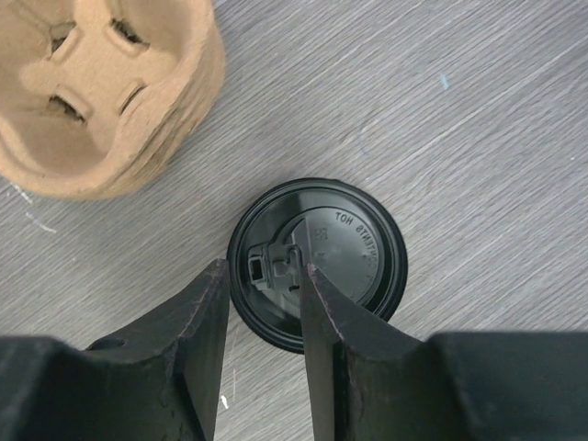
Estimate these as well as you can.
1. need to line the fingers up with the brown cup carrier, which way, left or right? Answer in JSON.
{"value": "left"}
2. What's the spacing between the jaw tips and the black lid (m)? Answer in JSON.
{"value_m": 0.067}
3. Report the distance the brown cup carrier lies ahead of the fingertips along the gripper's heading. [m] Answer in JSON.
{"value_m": 0.089}
